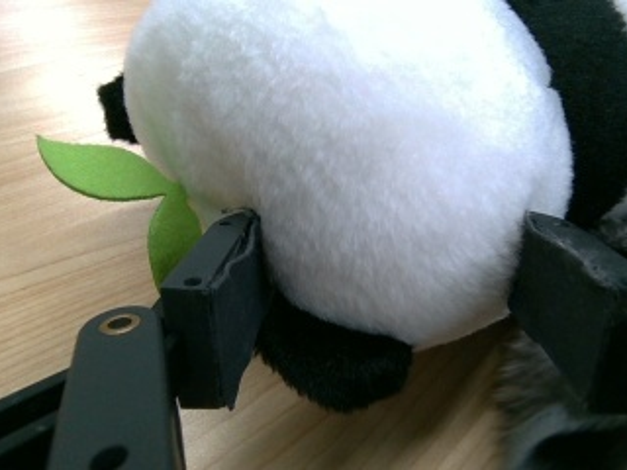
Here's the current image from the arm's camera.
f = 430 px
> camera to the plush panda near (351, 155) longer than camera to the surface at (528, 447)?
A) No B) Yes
A
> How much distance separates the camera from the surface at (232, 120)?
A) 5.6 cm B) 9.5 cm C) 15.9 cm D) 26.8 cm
B
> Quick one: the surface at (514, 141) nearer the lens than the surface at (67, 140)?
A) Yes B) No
A
